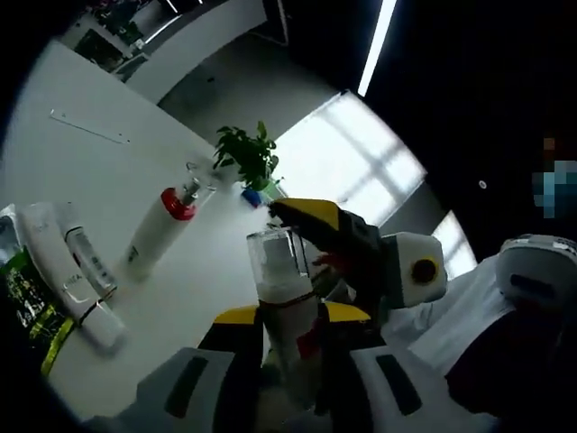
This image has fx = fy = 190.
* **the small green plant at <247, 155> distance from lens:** 0.870 m
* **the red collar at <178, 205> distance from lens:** 0.170 m
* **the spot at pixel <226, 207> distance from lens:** 0.722 m
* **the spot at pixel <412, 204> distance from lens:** 2.283 m
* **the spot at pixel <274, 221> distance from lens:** 1.248 m
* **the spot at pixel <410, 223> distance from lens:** 2.277 m
